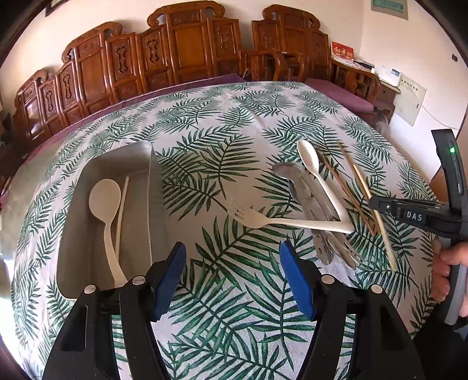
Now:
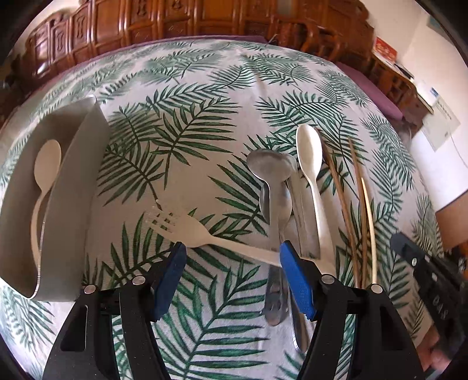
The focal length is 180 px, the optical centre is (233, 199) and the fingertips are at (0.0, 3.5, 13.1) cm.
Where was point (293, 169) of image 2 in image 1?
[302, 170]
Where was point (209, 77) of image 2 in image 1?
[219, 121]
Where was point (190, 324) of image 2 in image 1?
[274, 279]
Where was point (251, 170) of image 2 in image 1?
[278, 176]
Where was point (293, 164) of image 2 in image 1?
[301, 167]
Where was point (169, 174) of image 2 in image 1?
[224, 189]
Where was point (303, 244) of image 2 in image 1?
[327, 212]
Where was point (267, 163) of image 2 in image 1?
[286, 170]
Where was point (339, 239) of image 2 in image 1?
[347, 204]
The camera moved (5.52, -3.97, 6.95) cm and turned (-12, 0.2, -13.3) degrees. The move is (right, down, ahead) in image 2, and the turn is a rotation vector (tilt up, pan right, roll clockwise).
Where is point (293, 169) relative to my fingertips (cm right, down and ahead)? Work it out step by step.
Same point in image 1: (302, 170)
Lens distortion: too large to triangulate
Estimated depth ~ 16.6 cm
Right of the camera ~ 5.7 cm
Down from the camera ~ -2.9 cm
From the fingertips = (right, down, depth) - fingertips = (5.7, -2.9, 16.6) - (0.0, 3.5, 13.1) = (5.7, -6.4, 3.5) cm
Is that point where the fingertips would close? no
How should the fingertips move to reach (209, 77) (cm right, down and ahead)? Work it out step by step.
Same point in image 1: (219, 121)
Lens distortion: too large to triangulate
Estimated depth ~ 24.2 cm
Right of the camera ~ -3.9 cm
Down from the camera ~ -19.6 cm
From the fingertips = (right, down, depth) - fingertips = (-3.9, -19.6, 24.2) - (0.0, 3.5, 13.1) = (-3.9, -23.1, 11.1) cm
Is that point where the fingertips would close? no
